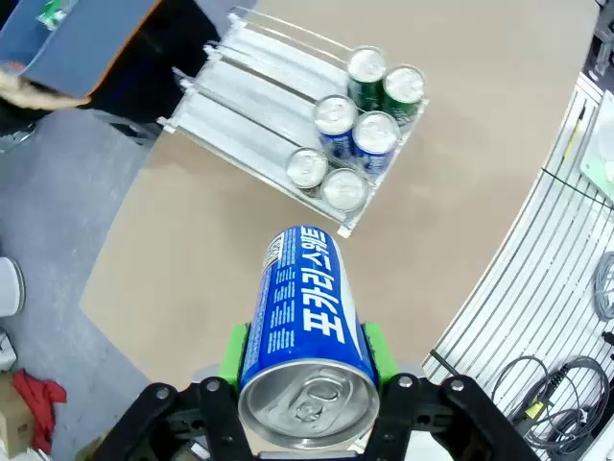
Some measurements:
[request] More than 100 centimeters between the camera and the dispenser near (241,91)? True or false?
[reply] False
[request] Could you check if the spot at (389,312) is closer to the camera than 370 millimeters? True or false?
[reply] False
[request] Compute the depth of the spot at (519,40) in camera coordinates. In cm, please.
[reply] 47.6 centimeters from the camera.
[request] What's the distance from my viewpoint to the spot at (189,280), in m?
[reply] 0.565 meters, roughly.
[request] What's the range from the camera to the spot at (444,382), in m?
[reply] 0.099 meters, roughly.
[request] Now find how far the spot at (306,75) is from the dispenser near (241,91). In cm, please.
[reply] It comes to 11.5 centimeters.
